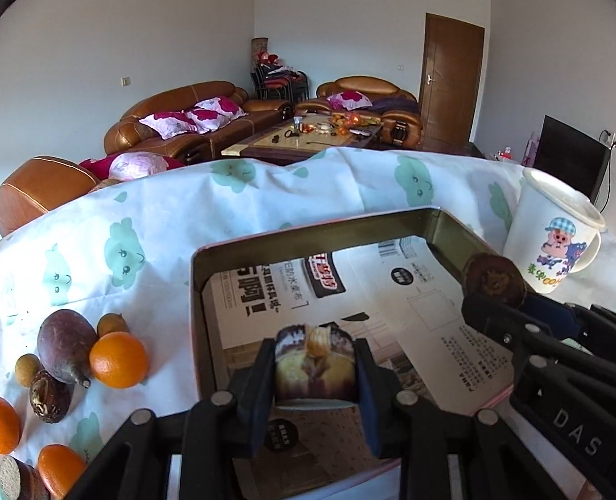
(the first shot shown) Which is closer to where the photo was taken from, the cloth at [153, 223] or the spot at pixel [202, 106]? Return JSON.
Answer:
{"value": "cloth at [153, 223]"}
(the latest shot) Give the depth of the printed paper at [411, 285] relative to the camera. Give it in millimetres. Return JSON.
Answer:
{"value_mm": 201}
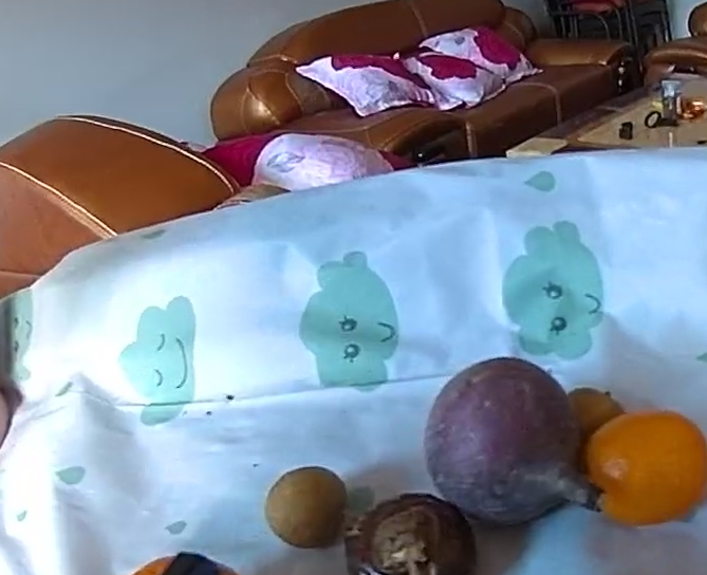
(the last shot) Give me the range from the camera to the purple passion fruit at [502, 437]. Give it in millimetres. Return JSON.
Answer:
{"value_mm": 170}
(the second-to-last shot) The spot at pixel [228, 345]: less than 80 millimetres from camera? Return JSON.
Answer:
{"value": false}
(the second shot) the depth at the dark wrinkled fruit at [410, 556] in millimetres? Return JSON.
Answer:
{"value_mm": 162}
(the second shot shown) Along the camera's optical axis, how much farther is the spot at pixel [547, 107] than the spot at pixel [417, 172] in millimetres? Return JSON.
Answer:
{"value_mm": 2289}
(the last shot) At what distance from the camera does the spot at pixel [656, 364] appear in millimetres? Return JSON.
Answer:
{"value_mm": 241}
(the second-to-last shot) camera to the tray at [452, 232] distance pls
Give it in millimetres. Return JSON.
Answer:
{"value_mm": 205}
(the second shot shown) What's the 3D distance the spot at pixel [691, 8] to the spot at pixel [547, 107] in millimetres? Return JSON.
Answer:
{"value_mm": 1990}
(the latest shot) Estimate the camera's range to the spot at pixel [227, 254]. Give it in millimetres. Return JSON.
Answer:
{"value_mm": 315}
